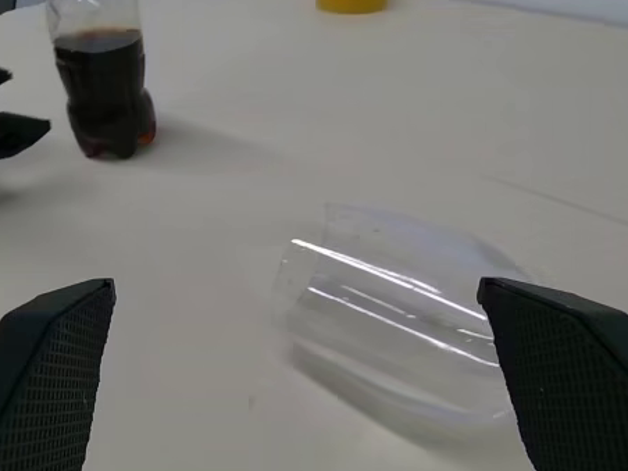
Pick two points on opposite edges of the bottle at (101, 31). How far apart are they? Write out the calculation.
Physical span ≈ 5.6 cm
Edge pixels: (51, 39), (139, 26)
Span in pixels = √((139 - 51)² + (39 - 26)²) = 89 px
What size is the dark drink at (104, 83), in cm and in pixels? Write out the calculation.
Physical span ≈ 8.6 cm
Edge pixels: (95, 29), (117, 156)
Span in pixels = √((117 - 95)² + (156 - 29)²) = 129 px
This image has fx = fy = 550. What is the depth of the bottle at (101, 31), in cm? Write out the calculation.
Distance = focal length · physical span / span in pixels = 550 · 5.6 / 89 = 34.6 cm
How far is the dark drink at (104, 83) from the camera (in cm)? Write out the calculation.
Distance = focal length · physical span / span in pixels = 550 · 8.6 / 129 = 36.7 cm
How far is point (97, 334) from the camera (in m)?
0.09
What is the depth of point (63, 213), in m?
0.34
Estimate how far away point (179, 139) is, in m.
0.41
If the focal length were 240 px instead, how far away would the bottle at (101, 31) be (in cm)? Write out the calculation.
Distance = focal length · physical span / span in pixels = 240 · 5.6 / 89 = 15.1 cm
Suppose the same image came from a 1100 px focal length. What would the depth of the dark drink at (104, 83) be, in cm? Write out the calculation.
Distance = focal length · physical span / span in pixels = 1100 · 8.6 / 129 = 73.3 cm
